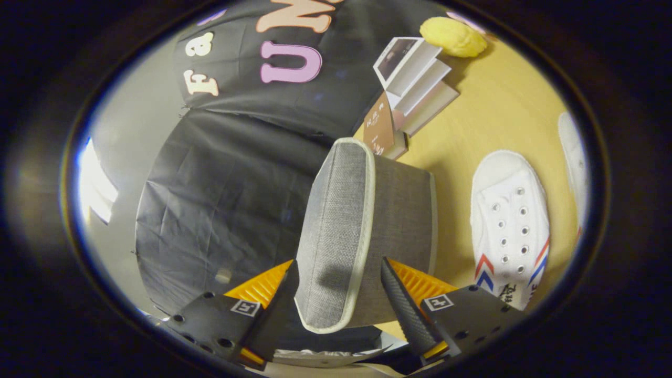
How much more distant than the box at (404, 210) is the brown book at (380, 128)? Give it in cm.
Close to 22.7 cm.
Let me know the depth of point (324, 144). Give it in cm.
104.7 cm from the camera.
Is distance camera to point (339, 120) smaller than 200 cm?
yes
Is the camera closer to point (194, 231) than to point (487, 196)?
no
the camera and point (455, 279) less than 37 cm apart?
yes
